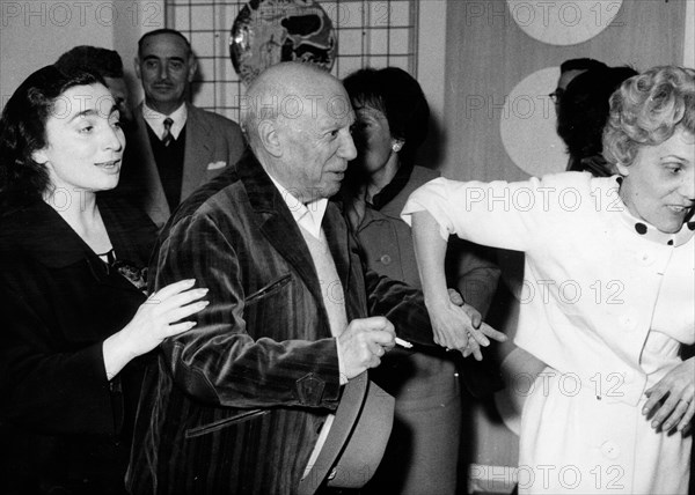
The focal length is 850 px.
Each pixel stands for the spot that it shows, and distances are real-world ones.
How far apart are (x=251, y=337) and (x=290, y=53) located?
2.53m

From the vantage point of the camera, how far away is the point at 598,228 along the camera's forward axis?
160 cm

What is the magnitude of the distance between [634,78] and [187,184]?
1846mm

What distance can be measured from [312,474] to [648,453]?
2.15 feet

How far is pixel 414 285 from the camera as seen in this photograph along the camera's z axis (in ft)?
7.64

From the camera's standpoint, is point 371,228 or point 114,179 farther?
point 371,228

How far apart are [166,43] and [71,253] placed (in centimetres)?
183

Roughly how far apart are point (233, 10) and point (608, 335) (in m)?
2.80

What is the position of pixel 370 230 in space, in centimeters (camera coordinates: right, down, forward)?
(6, -5, 235)

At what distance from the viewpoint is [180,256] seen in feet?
4.73

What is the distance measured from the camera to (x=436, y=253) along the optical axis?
1.71 meters

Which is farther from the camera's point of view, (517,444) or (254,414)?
(517,444)

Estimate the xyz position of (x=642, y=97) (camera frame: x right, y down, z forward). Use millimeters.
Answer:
(546, -278, 1571)

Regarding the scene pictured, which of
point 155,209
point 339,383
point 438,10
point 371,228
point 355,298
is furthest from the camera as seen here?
point 438,10

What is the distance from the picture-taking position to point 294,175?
167 cm

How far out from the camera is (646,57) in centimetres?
324

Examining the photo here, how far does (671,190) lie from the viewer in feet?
5.05

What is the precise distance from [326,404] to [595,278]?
0.57 meters

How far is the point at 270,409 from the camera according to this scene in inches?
61.1

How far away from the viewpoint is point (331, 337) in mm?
1565

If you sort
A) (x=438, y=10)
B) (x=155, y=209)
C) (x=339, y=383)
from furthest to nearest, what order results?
1. (x=438, y=10)
2. (x=155, y=209)
3. (x=339, y=383)

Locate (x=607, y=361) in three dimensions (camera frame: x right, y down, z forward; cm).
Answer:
(50, 22, 163)

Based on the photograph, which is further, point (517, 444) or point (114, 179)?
point (517, 444)
